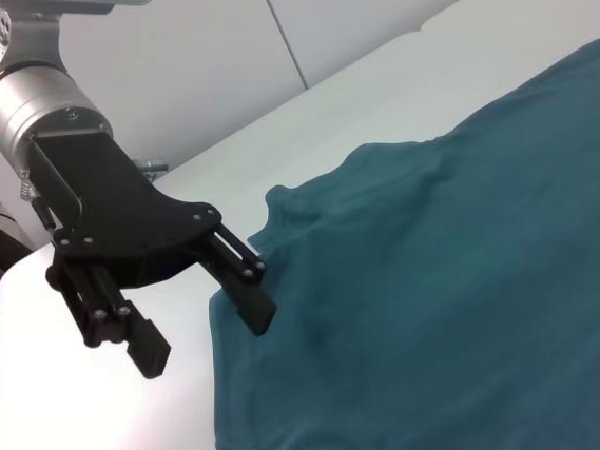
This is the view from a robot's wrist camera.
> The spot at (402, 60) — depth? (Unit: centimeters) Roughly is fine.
75 centimeters
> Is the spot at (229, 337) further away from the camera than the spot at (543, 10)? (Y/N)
N
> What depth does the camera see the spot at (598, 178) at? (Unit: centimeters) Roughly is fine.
43 centimeters
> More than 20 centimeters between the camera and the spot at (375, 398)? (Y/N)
Y
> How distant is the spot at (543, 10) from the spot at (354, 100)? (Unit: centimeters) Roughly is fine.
22 centimeters
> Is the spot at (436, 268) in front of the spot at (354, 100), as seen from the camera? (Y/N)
Y
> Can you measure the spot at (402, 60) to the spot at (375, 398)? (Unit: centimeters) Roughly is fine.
49 centimeters
